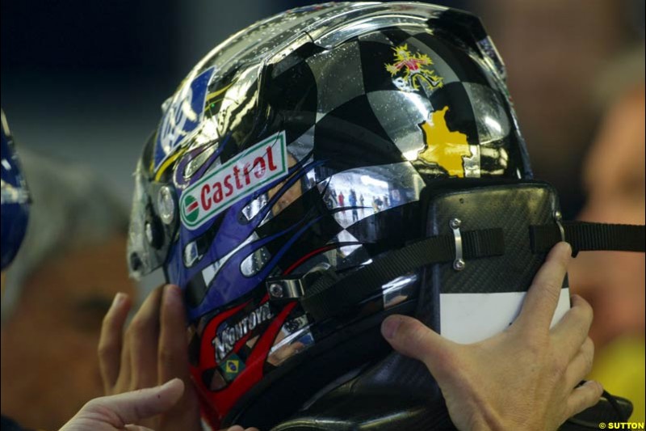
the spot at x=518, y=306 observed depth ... 34.5 inches.
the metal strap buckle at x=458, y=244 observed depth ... 33.7 inches.
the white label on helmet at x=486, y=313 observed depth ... 34.1 inches.
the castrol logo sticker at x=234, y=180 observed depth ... 35.9 inches.
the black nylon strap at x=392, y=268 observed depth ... 33.5 inches.
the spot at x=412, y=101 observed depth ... 35.0 inches.
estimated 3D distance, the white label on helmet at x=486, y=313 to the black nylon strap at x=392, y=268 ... 2.8 inches.
